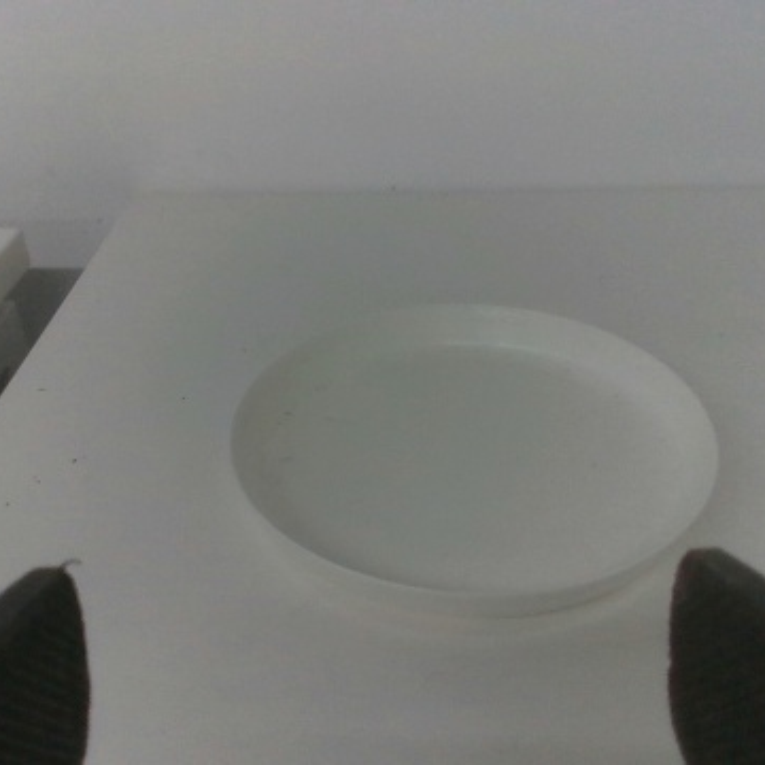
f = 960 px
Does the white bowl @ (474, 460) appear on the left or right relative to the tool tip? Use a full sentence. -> The white bowl @ (474, 460) lies to the gripper's right.
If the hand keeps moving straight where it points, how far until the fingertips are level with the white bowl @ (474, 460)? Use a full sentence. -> The gripper's remaining advance to be level with the white bowl @ (474, 460) is 10 inches.
